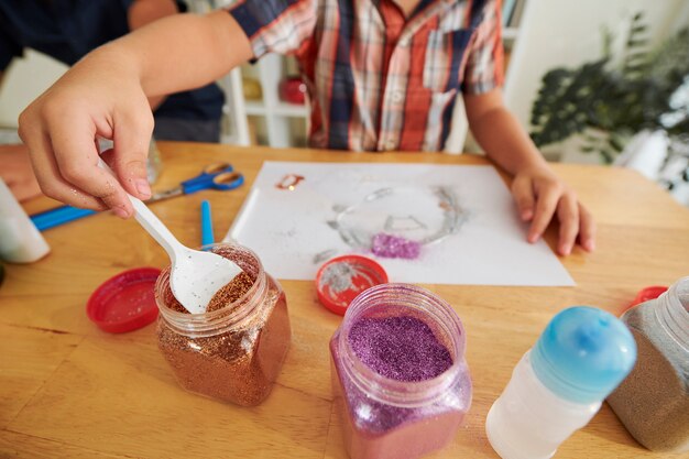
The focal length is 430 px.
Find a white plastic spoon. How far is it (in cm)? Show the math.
Location: (186, 262)
Edges: (100, 161), (214, 294)
Size in pixels = √((214 - 100)² + (294 - 161)²) = 175 px
Actual size ≈ 8.6 cm
Depth = focal length · actual size / size in pixels = 430 · 8.6 / 175 = 21.1 cm
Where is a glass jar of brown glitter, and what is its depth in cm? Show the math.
Location: (227, 334)
Edges: (210, 396), (251, 251)
Size in pixels = √((251 - 210)² + (396 - 251)²) = 151 px
Actual size ≈ 6.8 cm
Depth = focal length · actual size / size in pixels = 430 · 6.8 / 151 = 19.4 cm
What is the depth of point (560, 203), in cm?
31.6
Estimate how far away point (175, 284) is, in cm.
20.7
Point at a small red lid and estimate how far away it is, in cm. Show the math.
Location: (124, 301)
Edges: (94, 321), (160, 273)
Size in pixels = √((160 - 94)² + (321 - 273)²) = 82 px
Actual size ≈ 4.8 cm
Depth = focal length · actual size / size in pixels = 430 · 4.8 / 82 = 25.2 cm
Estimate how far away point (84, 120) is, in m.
0.211
